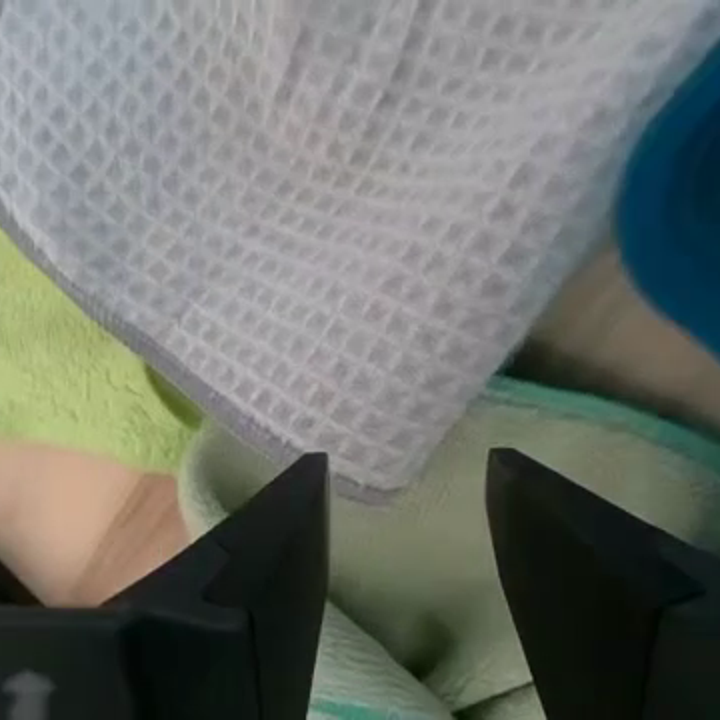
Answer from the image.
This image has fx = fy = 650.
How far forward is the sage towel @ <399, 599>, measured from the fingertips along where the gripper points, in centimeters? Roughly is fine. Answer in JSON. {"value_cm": 7}
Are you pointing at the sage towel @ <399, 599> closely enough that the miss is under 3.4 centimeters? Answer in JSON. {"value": false}
